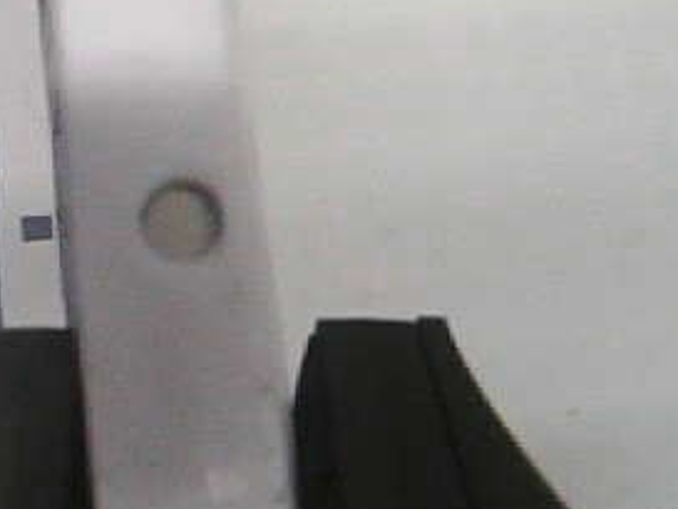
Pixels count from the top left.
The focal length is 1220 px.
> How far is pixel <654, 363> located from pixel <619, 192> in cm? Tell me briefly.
Best guess: 4.7 centimeters.
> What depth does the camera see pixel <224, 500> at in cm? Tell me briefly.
Close to 9.2 centimeters.
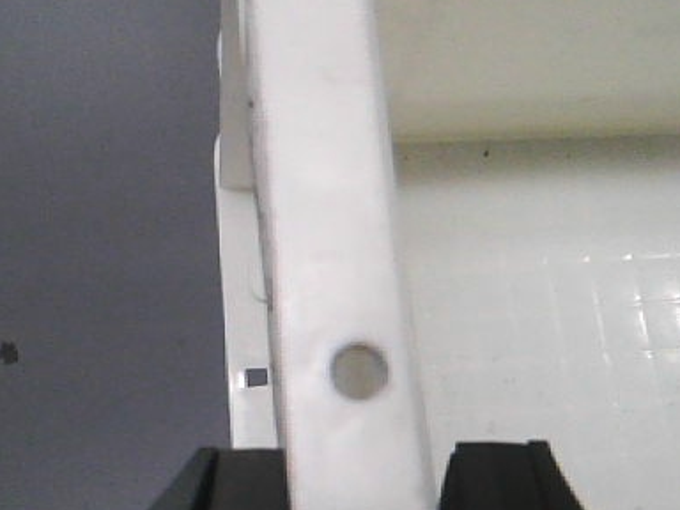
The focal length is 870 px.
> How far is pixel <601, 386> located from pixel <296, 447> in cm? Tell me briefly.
Best guess: 25.0 centimeters.
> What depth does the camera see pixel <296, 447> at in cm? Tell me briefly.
Close to 9.2 centimeters.
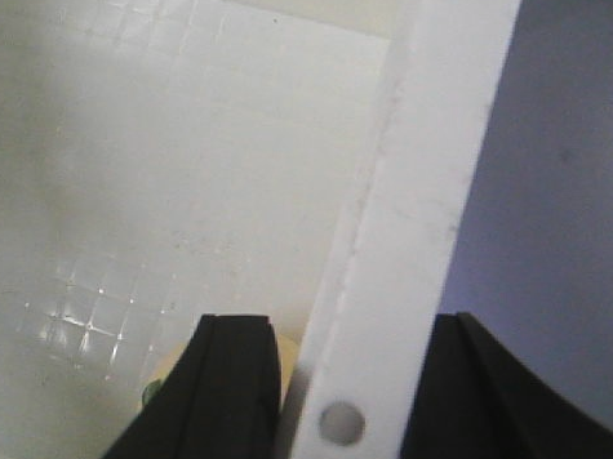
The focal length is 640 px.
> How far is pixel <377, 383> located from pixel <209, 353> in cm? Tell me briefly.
Best guess: 2.9 centimeters.
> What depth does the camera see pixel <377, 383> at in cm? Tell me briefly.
Close to 8.3 centimeters.
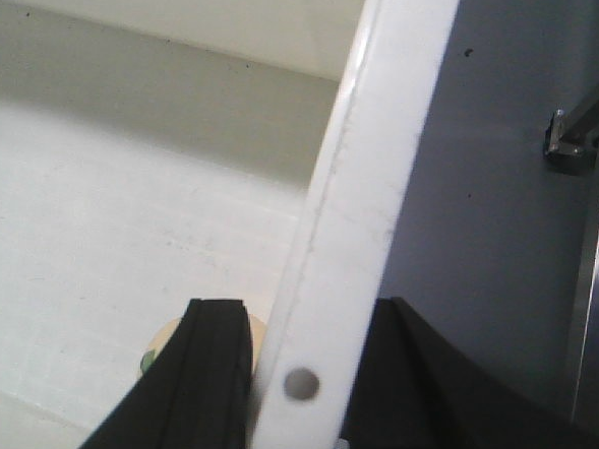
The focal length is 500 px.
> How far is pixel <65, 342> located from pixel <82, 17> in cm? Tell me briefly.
Best guess: 22.4 centimeters.
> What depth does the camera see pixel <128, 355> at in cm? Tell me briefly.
Close to 32.5 centimeters.
